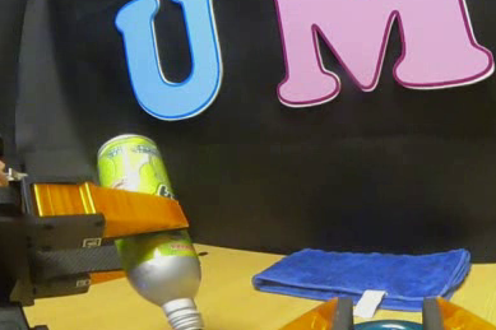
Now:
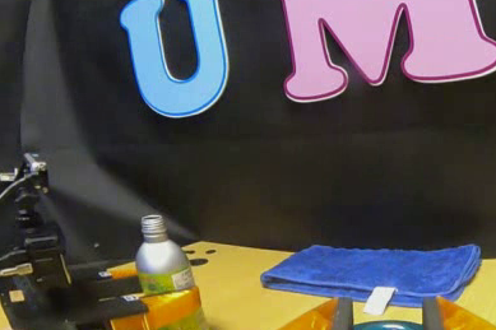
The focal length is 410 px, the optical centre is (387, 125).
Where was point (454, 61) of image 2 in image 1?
[446, 68]
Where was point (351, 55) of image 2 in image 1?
[343, 60]
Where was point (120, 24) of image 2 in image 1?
[115, 27]
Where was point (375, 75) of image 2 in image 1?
[367, 81]
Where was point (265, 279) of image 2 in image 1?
[257, 282]
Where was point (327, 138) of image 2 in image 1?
[318, 143]
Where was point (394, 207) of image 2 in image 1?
[385, 211]
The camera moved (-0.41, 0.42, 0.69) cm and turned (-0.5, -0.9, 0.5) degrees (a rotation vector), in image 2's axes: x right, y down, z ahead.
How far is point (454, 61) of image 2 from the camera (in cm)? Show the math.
Same point in image 1: (446, 68)
Lens distortion: too large to triangulate
Estimated depth ≈ 63.0 cm
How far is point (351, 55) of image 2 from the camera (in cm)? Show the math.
Same point in image 1: (343, 60)
Lens distortion: too large to triangulate
Estimated depth ≈ 69.5 cm
